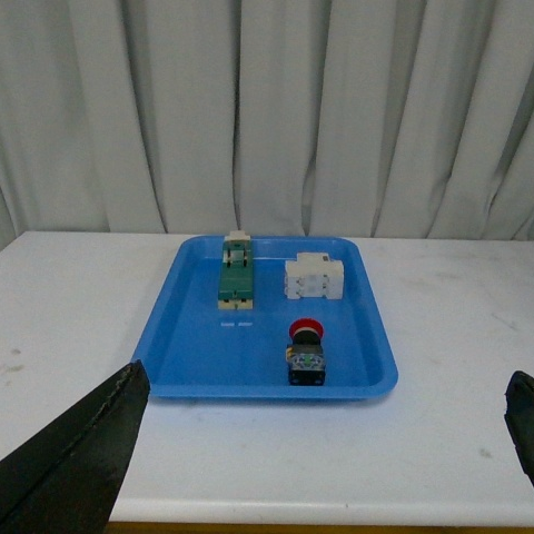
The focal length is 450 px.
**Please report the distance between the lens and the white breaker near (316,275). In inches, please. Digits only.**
22.7

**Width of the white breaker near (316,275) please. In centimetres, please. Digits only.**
7.5

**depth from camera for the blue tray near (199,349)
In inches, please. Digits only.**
19.8

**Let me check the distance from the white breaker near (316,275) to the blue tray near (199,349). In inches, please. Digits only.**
7.0

